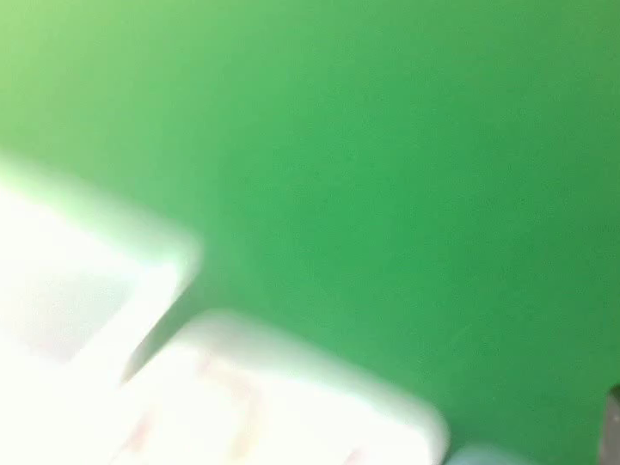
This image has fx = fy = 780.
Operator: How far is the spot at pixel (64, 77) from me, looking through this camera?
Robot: 23.9 inches
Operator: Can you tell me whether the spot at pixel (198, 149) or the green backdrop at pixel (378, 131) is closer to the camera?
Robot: The green backdrop at pixel (378, 131)
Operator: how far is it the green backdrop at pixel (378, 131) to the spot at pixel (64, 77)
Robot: 10.0 inches
